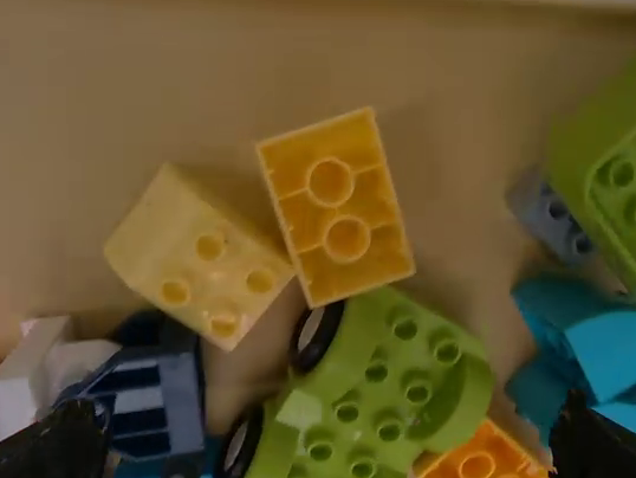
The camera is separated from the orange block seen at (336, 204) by thirteen centimetres.
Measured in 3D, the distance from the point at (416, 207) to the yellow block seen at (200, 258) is seven centimetres.
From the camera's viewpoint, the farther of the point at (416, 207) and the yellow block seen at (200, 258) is the point at (416, 207).
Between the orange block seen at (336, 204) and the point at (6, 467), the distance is nine centimetres.
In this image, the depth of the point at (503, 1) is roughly fourteen centimetres.
